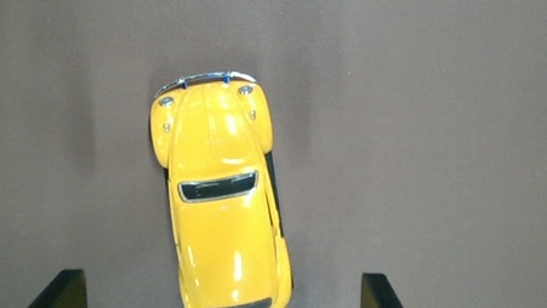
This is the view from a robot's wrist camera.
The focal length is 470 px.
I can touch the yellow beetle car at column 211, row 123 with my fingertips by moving 0.7 centimeters to the left, 5.4 centimeters up and 1.8 centimeters forward.
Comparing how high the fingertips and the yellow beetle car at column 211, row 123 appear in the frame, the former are lower.
